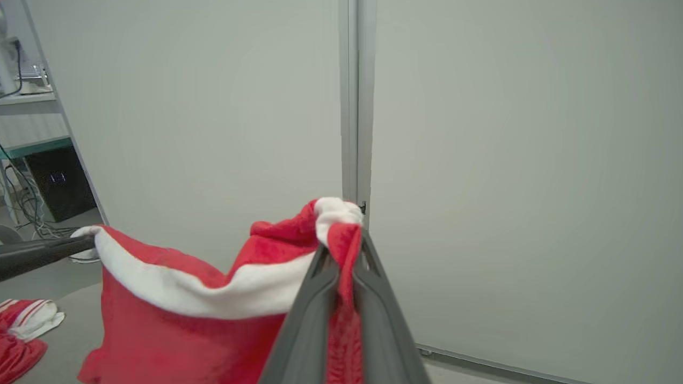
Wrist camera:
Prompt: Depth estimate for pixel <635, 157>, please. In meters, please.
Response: Pixel <635, 157> is at a depth of 0.422 m.

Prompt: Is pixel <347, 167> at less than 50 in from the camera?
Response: yes

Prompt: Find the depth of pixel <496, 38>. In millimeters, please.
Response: Along the camera's viewing axis, pixel <496, 38> is 418 mm out.

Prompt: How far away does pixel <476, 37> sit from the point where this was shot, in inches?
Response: The estimated depth of pixel <476, 37> from the camera is 16.7 in.

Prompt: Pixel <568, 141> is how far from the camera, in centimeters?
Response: Pixel <568, 141> appears at a camera distance of 44.3 cm.

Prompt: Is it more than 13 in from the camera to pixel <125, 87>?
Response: yes

